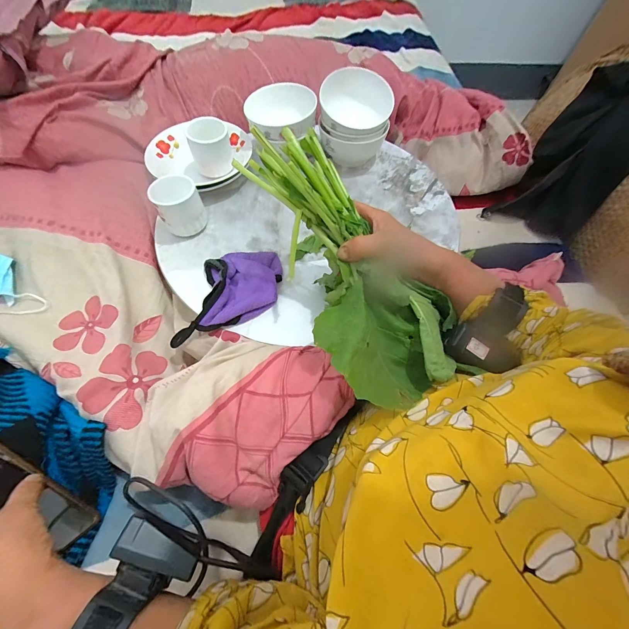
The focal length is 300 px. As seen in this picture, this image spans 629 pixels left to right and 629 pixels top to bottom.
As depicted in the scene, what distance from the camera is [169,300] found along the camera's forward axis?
0.447 meters

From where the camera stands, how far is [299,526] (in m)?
0.294

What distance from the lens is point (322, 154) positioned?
30.7cm

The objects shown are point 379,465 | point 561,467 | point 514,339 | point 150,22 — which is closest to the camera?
point 561,467

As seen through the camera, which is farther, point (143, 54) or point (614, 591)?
point (143, 54)

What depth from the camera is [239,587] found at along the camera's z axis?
0.858 ft

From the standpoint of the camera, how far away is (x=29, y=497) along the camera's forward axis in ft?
0.875

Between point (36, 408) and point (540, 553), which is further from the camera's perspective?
point (36, 408)

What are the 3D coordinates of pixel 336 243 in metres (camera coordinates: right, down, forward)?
(0.025, -0.079, 0.331)

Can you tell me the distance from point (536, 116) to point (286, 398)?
0.981 meters

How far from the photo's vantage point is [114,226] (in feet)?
1.483

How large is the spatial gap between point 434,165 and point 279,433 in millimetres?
617

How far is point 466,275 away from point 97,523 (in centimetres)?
51.9

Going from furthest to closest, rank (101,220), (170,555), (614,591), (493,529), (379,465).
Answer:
(101,220), (170,555), (379,465), (493,529), (614,591)

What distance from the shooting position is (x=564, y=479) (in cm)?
16.2

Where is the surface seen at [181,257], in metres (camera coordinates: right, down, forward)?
(-0.202, -0.086, 0.447)

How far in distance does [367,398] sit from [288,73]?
648 millimetres

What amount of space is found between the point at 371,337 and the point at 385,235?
0.111 meters

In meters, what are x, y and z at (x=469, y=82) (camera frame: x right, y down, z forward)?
(1.084, -1.618, 2.066)

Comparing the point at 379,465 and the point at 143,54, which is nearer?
the point at 379,465

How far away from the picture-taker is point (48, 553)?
0.237 meters

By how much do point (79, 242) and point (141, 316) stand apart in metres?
0.140

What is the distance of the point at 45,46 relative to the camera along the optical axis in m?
0.629
